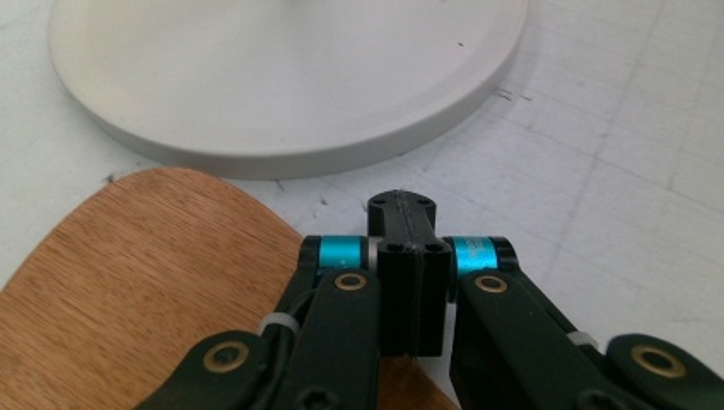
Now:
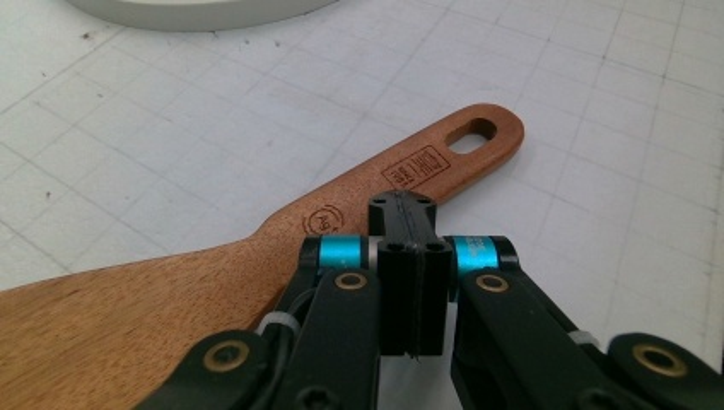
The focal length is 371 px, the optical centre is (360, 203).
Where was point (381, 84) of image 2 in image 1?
hidden
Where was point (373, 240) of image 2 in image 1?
on the gripper
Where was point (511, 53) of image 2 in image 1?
[705, 248]
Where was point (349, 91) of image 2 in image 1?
hidden
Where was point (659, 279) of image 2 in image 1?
out of view
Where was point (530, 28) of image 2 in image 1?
[723, 198]
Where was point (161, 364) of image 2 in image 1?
out of view
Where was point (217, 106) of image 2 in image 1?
hidden
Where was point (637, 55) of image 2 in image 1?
out of view
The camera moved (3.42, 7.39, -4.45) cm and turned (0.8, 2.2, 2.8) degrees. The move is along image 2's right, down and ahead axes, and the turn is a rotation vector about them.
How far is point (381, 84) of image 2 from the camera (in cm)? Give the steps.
In image 1: hidden, so can't triangulate
Estimated depth ≈ 14.8 cm
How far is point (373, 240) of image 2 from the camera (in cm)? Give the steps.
In image 1: it moves with the camera, so can't triangulate
Estimated depth ≈ 7.7 cm
